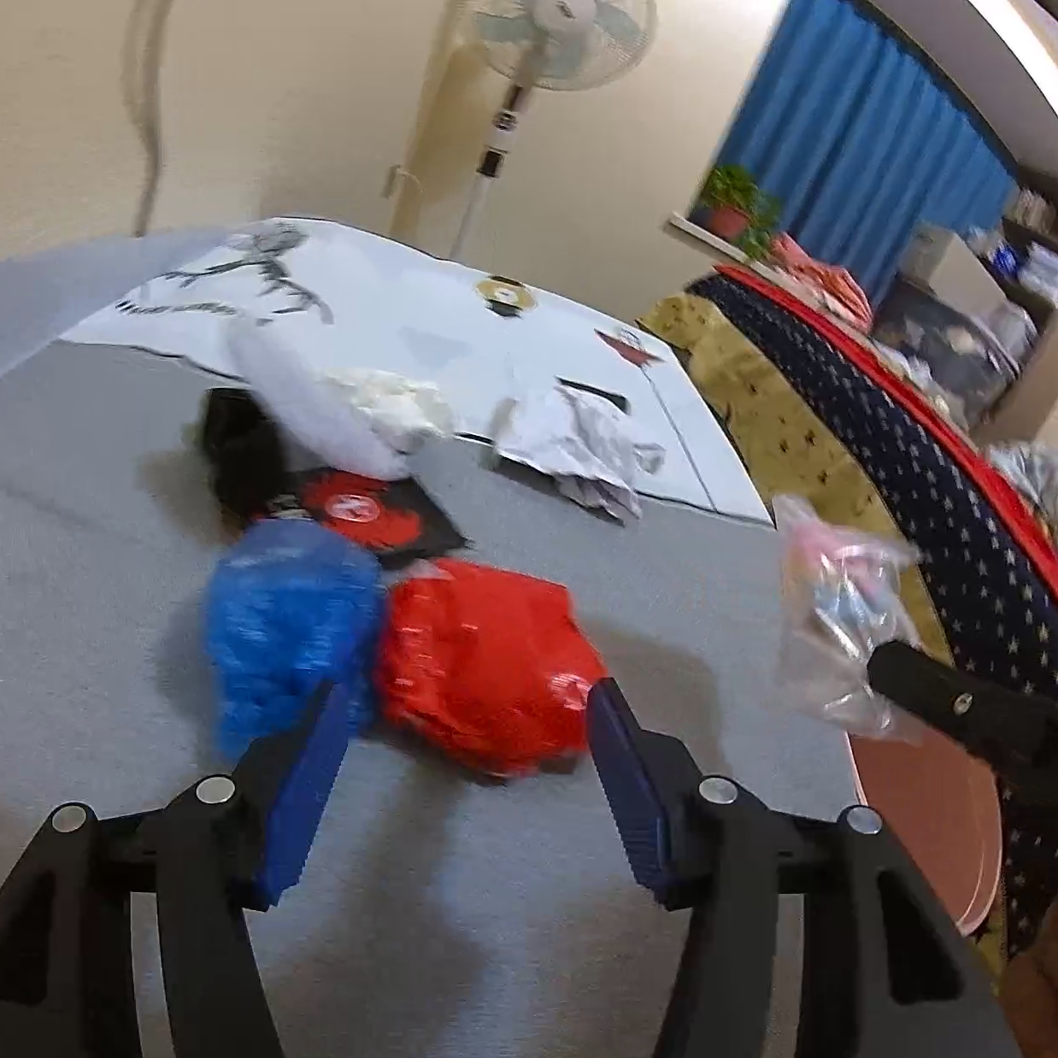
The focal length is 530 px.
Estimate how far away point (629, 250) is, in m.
1.312
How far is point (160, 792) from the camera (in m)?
0.111
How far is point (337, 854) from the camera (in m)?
0.118
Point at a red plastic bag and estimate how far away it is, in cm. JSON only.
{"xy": [487, 663], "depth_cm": 13.6}
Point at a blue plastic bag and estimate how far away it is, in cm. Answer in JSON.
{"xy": [297, 597], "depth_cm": 12.4}
